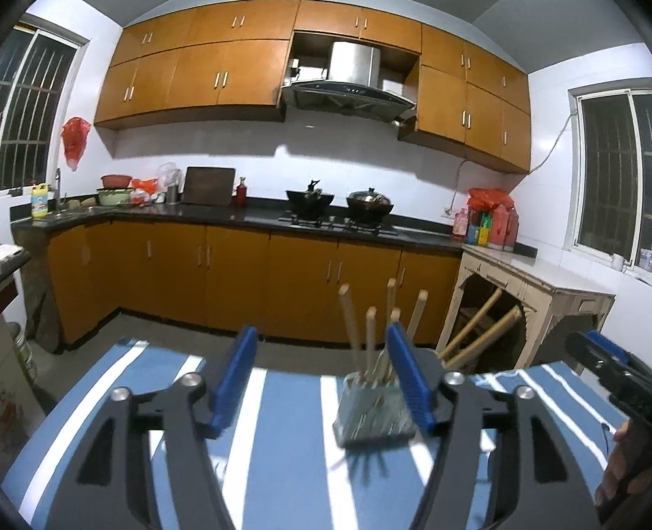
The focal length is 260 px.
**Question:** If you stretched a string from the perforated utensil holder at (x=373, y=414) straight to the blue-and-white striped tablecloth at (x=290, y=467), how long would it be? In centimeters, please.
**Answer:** about 13.4 centimeters

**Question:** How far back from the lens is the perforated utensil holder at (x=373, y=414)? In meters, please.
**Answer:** about 0.290 meters

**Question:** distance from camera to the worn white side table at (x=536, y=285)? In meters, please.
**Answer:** about 0.811 meters

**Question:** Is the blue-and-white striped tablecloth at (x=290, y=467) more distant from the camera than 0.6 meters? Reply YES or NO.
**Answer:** NO

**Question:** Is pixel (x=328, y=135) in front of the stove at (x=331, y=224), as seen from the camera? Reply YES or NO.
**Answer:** NO

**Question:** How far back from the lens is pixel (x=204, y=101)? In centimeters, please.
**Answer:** about 133.1 centimeters

